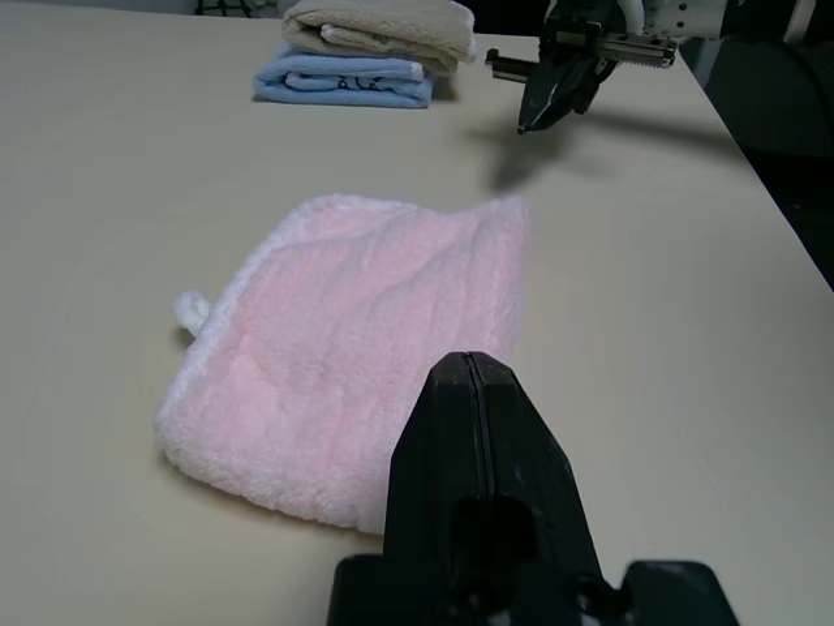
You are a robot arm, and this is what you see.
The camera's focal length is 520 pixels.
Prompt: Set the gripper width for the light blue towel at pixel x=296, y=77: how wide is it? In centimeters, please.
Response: 4.0 centimeters

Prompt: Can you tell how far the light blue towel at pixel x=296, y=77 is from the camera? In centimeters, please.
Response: 48.0 centimeters

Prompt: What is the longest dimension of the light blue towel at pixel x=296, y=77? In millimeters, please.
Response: 162 millimeters

